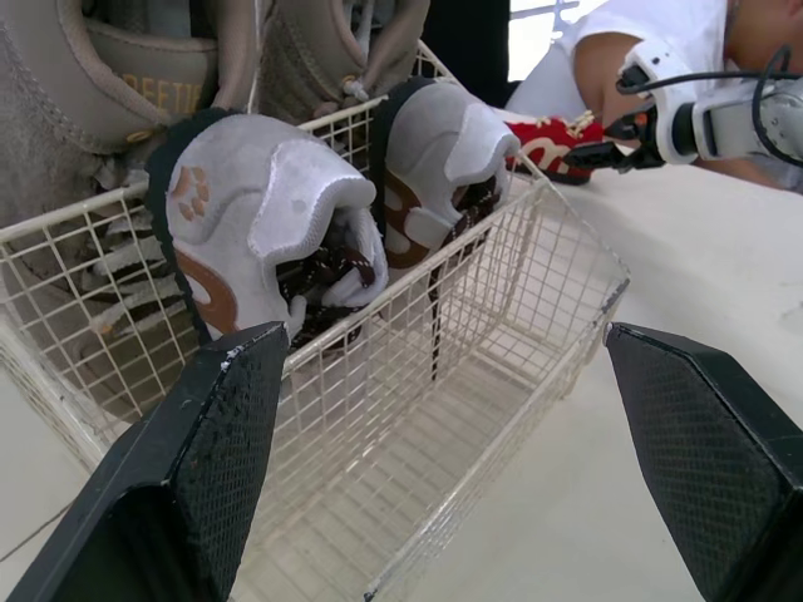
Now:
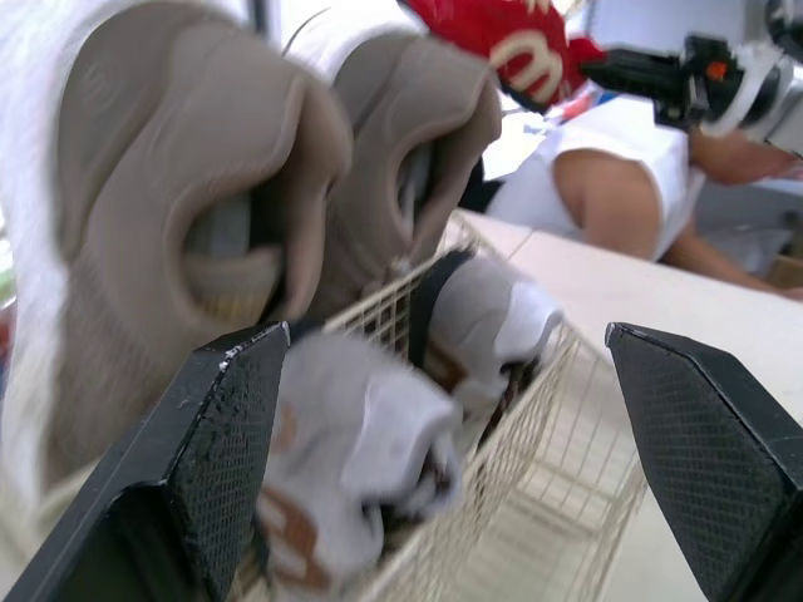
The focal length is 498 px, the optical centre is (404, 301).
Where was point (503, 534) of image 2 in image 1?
[464, 384]
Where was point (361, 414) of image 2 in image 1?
[268, 178]
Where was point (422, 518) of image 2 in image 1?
[347, 307]
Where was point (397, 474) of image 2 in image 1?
[300, 232]
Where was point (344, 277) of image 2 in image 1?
[294, 94]
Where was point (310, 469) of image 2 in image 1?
[222, 233]
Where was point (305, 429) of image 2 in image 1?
[216, 193]
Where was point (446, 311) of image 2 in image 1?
[398, 137]
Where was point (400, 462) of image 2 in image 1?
[303, 223]
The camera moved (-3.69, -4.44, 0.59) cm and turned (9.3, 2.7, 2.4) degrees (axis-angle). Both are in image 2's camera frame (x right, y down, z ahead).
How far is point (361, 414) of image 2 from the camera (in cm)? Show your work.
Match in image 1: (268, 178)
Lens distortion: small
Without the rotation = (268, 178) rotated by (-9.3, -2.7, -2.4) degrees = (243, 266)
Parallax in y = 266 - 414 = -148 px
Pixels from centre = 266 - 301 = -35 px
Depth = (focal length * move down - pixels from centre * move ahead) / parallax = (498 * (-4.44) - (-35) * 0.59) / (-148) = (-2211.12 - (-20.65)) / (-148) = -2190.47 / (-148) = 14.8 cm
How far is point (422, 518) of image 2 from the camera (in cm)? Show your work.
Match in image 1: (347, 307)
Lens distortion: small
Without the rotation = (347, 307) rotated by (-9.3, -2.7, -2.4) degrees = (324, 392)
Parallax in y = 392 - 518 = -126 px
Pixels from centre = 392 - 301 = 91 px
Depth = (focal length * move down - pixels from centre * move ahead) / parallax = (498 * (-4.44) - 91 * 0.59) / (-126) = (-2211.12 - 53.69) / (-126) = -2264.81 / (-126) = 18.0 cm
